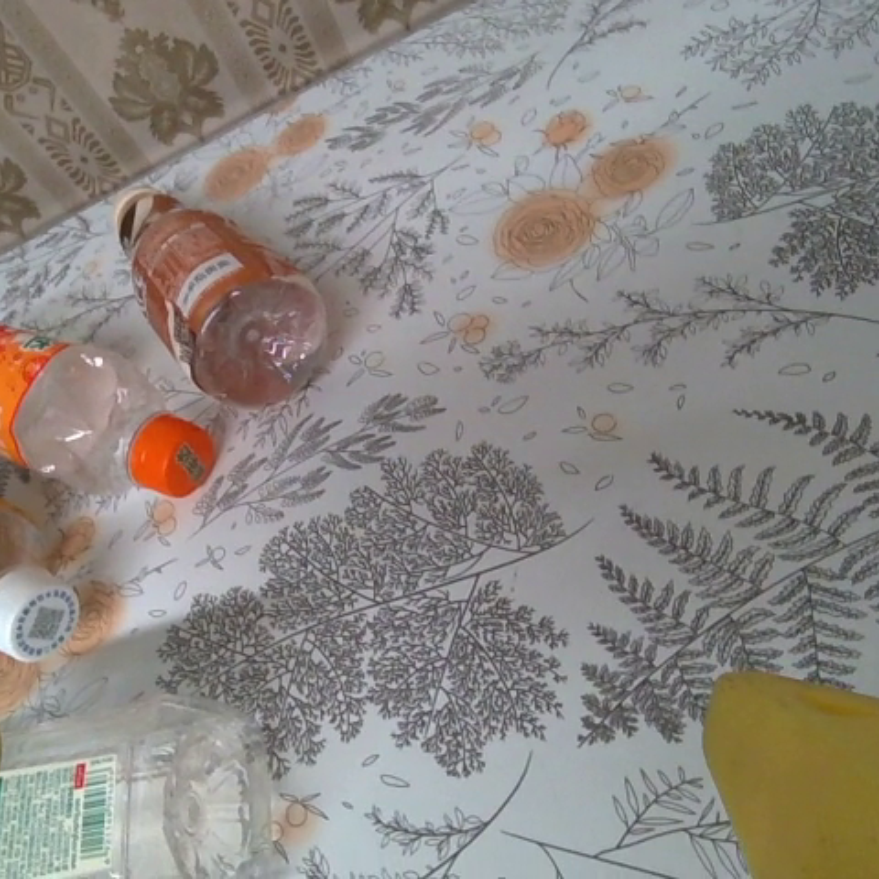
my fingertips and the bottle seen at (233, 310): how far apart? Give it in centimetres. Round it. 18 centimetres.
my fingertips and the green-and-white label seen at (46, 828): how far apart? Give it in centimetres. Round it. 13 centimetres.
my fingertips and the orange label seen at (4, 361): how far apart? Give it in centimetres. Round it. 26 centimetres.
